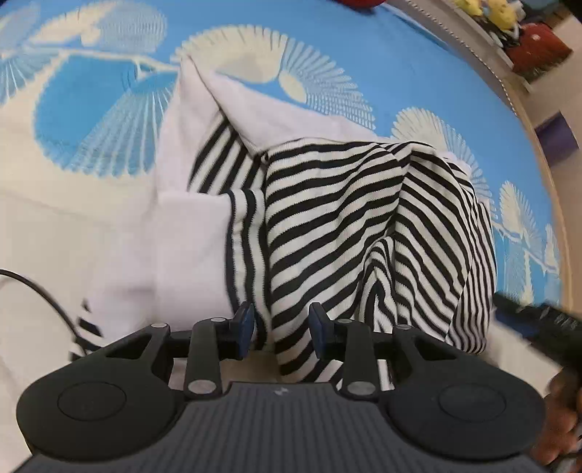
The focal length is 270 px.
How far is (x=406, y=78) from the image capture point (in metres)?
0.38

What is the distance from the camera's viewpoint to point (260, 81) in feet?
0.87

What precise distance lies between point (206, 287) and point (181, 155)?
4.19 inches

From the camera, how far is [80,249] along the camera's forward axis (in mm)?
164

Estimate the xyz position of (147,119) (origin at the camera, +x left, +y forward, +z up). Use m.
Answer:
(0.128, 0.210, 0.114)

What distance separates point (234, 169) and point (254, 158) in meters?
0.02

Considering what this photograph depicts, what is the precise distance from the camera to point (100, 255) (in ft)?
0.55

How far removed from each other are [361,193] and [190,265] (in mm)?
144

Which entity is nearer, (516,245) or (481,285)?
(481,285)

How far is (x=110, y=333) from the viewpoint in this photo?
146 mm

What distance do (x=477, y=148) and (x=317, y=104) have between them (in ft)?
1.19

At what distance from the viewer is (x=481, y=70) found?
25.69 inches

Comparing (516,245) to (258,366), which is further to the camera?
(516,245)

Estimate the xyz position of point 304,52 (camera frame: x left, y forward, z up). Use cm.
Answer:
(-2.7, 30.9, 26.4)

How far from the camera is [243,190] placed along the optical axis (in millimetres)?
205

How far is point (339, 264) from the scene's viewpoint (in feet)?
0.63

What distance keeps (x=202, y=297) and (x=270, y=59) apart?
29.0cm

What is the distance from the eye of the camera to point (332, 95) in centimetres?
29.7

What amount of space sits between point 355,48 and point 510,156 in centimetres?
48.7

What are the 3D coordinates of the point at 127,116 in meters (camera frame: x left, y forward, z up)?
(0.149, 0.203, 0.119)

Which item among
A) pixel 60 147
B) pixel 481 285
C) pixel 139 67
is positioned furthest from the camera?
pixel 481 285

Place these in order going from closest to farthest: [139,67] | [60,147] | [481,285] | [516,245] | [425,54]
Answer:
[60,147], [139,67], [481,285], [516,245], [425,54]

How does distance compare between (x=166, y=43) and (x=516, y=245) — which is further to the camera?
(x=516, y=245)
